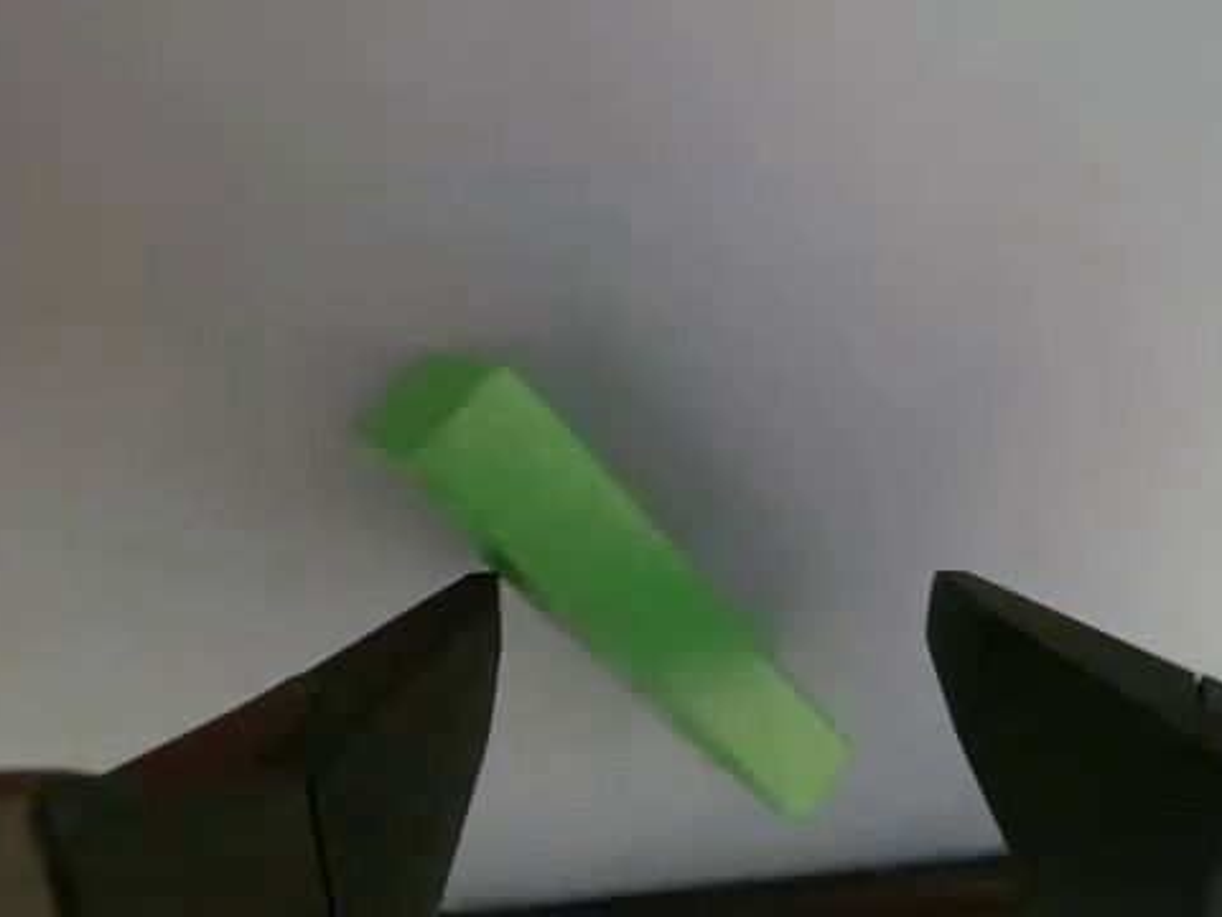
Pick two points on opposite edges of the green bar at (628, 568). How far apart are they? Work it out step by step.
Actual span ~ 1.6 cm
Edges: (565, 631), (663, 535)
Apparent span = sqrt((663 - 565)**2 + (631 - 535)**2) = 137 px
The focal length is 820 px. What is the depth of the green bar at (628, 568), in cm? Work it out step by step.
Distance from the camera = focal length * actual span / apparent span = 820 * 1.6 / 137 = 9.6 cm
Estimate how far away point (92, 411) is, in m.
0.092
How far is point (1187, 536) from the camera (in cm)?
12.8
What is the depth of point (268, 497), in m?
0.102
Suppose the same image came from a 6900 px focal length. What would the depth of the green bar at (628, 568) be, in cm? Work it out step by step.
Distance from the camera = focal length * actual span / apparent span = 6900 * 1.6 / 137 = 80.6 cm
